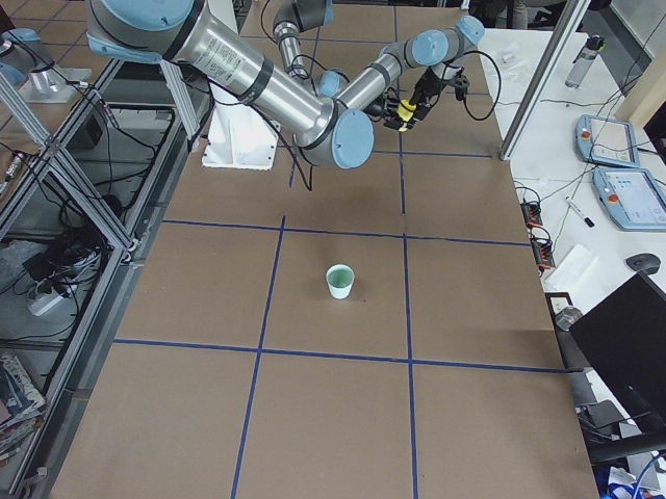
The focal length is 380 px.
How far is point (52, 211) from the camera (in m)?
2.197
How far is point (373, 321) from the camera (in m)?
1.068
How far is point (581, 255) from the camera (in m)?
1.305
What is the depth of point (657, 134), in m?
1.847
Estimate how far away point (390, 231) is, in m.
1.253
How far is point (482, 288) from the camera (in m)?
1.131
